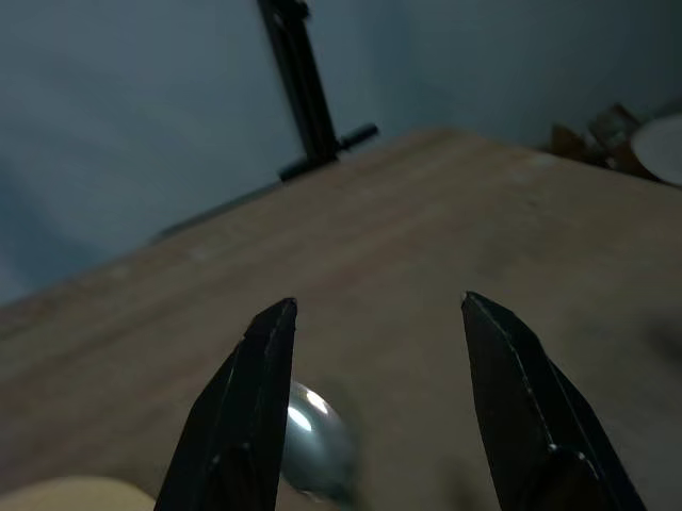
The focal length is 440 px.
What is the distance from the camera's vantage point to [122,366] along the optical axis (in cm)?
33.3

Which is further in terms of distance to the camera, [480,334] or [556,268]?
[556,268]

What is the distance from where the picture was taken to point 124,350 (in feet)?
1.15

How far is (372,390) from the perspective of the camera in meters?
0.24

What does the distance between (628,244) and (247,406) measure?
0.30m

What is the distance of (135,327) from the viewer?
1.225 feet

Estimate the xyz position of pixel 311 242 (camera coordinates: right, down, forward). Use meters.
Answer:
(-0.031, -0.012, 0.412)

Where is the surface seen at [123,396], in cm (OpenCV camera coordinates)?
(-15.5, 9.9, 30.3)

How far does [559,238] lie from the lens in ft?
1.02

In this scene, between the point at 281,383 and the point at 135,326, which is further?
the point at 135,326

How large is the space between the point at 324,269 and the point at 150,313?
161 mm

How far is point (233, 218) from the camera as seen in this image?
504 millimetres

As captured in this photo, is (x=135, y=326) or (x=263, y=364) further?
(x=135, y=326)

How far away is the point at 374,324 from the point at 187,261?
0.24 m

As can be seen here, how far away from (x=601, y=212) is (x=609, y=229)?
0.02 m

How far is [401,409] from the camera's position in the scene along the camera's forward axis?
0.22 metres

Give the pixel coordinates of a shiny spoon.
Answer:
(314, 446)

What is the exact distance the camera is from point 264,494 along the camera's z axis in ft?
0.23
